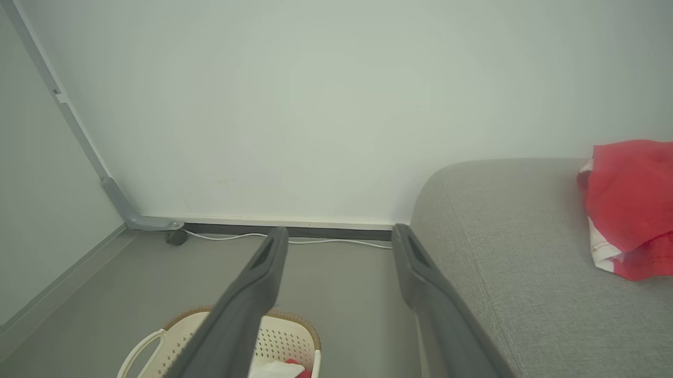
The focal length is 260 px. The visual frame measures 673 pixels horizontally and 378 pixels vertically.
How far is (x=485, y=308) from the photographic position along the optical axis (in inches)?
10.21

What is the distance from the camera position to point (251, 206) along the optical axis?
33.36 inches

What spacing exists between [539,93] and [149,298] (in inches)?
42.38

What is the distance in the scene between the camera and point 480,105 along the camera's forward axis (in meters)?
0.577

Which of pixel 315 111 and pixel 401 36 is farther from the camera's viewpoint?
pixel 315 111

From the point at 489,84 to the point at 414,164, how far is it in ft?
0.775

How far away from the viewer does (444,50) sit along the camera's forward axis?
0.523 m

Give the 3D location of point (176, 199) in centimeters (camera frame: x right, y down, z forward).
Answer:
(-53.6, -3.2, 87.4)

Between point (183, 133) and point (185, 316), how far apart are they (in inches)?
19.67

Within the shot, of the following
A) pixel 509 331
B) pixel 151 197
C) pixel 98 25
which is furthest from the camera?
pixel 151 197

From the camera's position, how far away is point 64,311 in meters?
0.686

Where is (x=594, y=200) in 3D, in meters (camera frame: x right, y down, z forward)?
(0.280, -0.009, 0.272)

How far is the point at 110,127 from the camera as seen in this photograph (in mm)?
739

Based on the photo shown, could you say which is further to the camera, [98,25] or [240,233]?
[240,233]

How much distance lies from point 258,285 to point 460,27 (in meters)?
0.621

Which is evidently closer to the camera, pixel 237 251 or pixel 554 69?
pixel 554 69

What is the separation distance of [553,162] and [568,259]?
0.924 ft

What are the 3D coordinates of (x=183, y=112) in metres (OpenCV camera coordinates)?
(-0.404, -0.258, 0.688)

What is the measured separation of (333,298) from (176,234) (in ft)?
1.925

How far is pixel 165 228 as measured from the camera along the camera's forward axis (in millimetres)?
881

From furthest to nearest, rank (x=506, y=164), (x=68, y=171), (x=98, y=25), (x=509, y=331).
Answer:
(x=68, y=171) → (x=98, y=25) → (x=506, y=164) → (x=509, y=331)

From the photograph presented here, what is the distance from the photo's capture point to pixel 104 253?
831 mm

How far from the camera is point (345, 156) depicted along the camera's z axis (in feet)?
2.287
